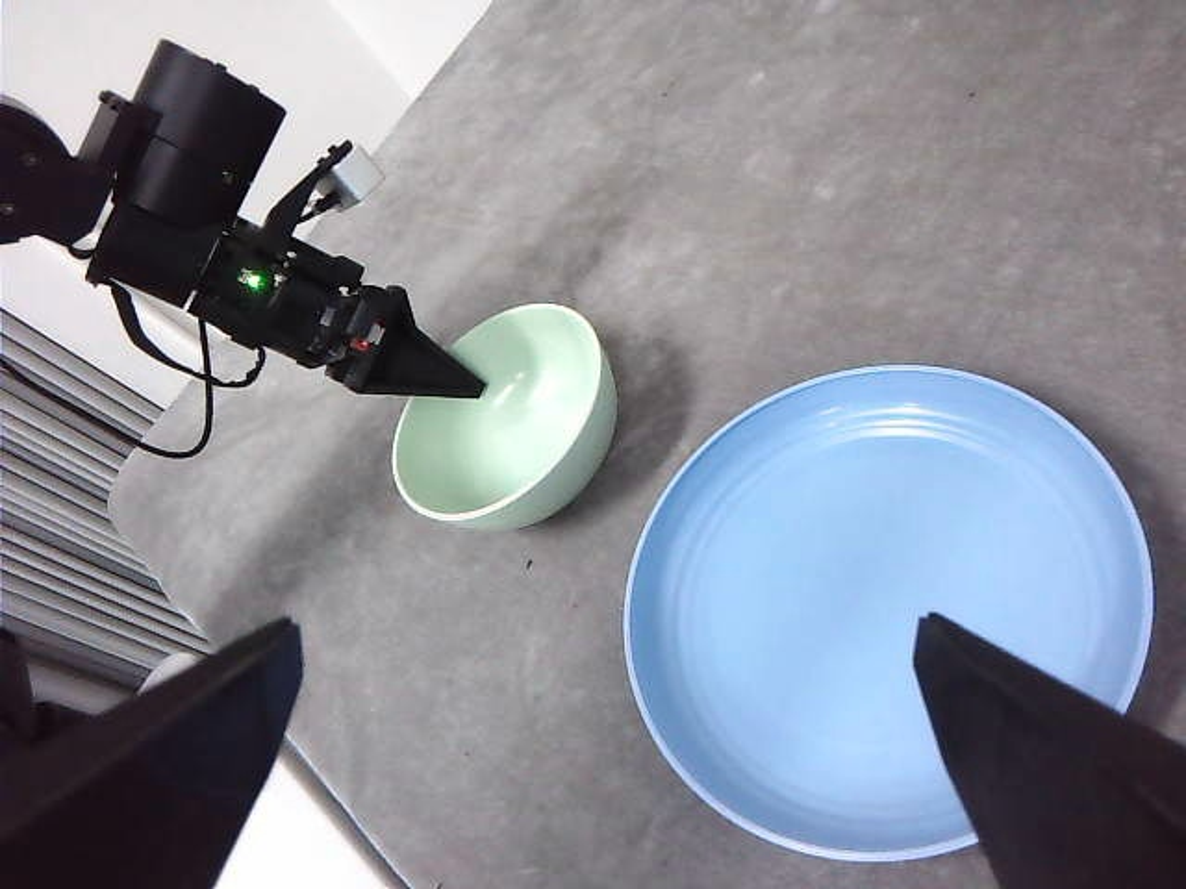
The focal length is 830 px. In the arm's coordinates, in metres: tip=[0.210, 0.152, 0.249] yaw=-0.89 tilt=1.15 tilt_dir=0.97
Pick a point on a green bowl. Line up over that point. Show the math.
Green bowl: pixel (495, 462)
Spot straight below the gripper: below the picture
Error right in the picture ≈ -0.203 m
Error up in the picture ≈ 0.253 m
Picture right, in the arm's axes = (cos(yaw), sin(yaw)) = (cos(-0.89), sin(-0.89)) = (0.629, -0.777)
Picture up, in the arm's axes = (-sin(yaw), cos(yaw)) = (0.777, 0.629)
Move = error right × picture right + error up × picture up = -0.203 × (0.629, -0.777) + 0.253 × (0.777, 0.629) = (0.069, 0.317) m
New position = tip + move = (0.210, 0.152) + (0.069, 0.317) = (0.279, 0.469) m
Distance to move = √(0.069² + 0.317²) = 0.324 m
Lined up before the move (within 0.02 m)? 0.324 ≥ 0.02, so no
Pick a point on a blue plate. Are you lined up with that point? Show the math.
Blue plate: pixel (875, 499)
Spot straight below the gripper: below the picture
Error right in the picture ≈ 0.004 m
Error up in the picture ≈ 0.155 m
Picture right, in the arm's axes = (cos(yaw), sin(yaw)) = (cos(-0.89), sin(-0.89)) = (0.629, -0.777)
Picture up, in the arm's axes = (-sin(yaw), cos(yaw)) = (0.777, 0.629)
Move = error right × picture right + error up × picture up = 0.004 × (0.629, -0.777) + 0.155 × (0.777, 0.629) = (0.123, 0.094) m
New position = tip + move = (0.210, 0.152) + (0.123, 0.094) = (0.333, 0.246) m
Distance to move = √(0.123² + 0.094²) = 0.155 m
Lined up (within 0.02 m)? 0.155 ≥ 0.02, so no
